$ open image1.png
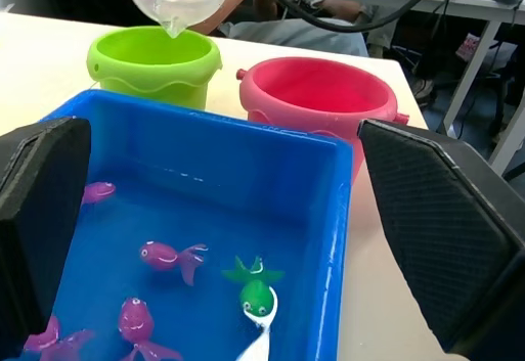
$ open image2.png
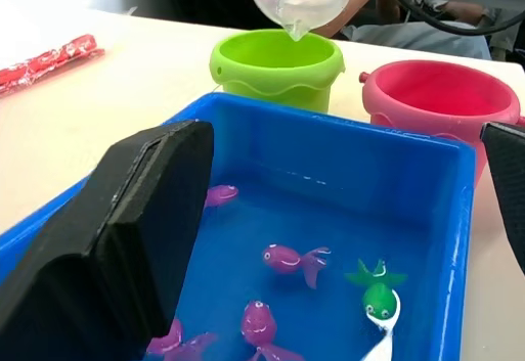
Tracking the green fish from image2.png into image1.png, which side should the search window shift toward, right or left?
Left
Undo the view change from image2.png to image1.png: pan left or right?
Left
